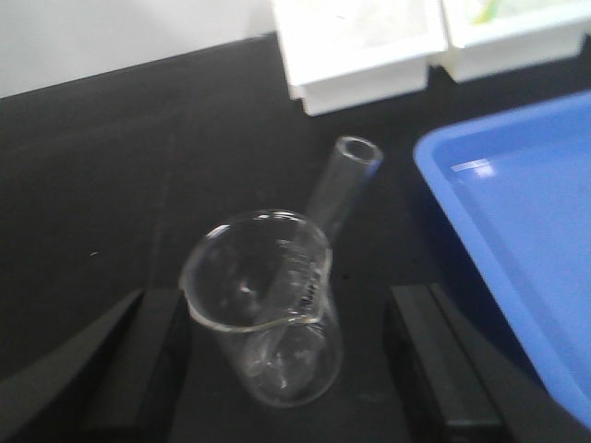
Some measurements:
**Depth reading at the surface at (130, 341)? Give it in cm. Digits only.**
9.4

**Give me the depth of the surface at (138, 320). Give it in cm. Digits only.**
10.1

**How long would a straight line from the surface at (130, 341) to the surface at (347, 277) be? Give it in cm. Digits only.**
25.4

**closer one? the surface at (510, 388) / the surface at (347, 277)**
surface at (510, 388)

